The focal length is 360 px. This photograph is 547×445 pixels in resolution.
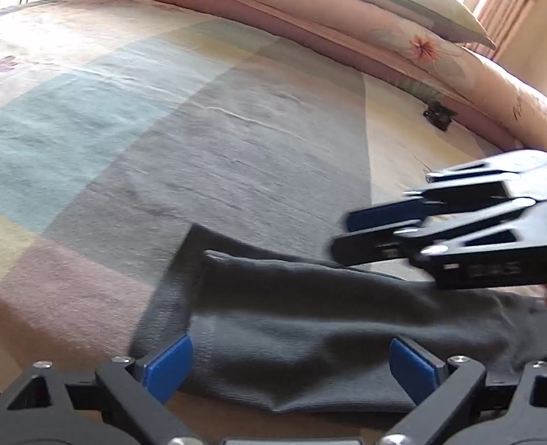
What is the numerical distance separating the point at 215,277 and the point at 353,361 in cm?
10.2

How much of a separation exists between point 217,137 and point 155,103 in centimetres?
9.4

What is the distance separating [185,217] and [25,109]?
0.24 meters

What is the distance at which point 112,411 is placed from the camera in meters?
0.07

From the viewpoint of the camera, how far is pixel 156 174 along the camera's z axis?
0.29m

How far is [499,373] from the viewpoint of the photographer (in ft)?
0.77

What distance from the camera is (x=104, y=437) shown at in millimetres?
54

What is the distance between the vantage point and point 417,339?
0.24 metres

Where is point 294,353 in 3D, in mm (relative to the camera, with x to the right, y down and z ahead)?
(12, 77, 204)

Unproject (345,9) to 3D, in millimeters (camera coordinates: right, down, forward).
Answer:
(178, -556, 812)

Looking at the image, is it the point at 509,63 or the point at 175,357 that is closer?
the point at 175,357

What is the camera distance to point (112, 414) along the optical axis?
0.246 ft

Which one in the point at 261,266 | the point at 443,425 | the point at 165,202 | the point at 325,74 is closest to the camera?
the point at 443,425

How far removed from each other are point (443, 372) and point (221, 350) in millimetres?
132

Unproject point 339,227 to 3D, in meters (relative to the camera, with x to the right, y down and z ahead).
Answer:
(0.058, 0.004, 0.319)

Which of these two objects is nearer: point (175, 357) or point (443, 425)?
point (443, 425)

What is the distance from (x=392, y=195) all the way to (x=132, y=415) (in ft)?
1.26

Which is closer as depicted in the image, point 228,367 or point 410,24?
point 228,367

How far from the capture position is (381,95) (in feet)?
2.52

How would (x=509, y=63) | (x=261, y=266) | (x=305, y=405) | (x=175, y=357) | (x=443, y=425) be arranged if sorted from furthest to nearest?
1. (x=509, y=63)
2. (x=261, y=266)
3. (x=305, y=405)
4. (x=175, y=357)
5. (x=443, y=425)

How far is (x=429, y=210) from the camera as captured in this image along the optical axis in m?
0.20

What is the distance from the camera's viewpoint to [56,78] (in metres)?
0.37

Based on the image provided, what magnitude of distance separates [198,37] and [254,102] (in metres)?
0.31
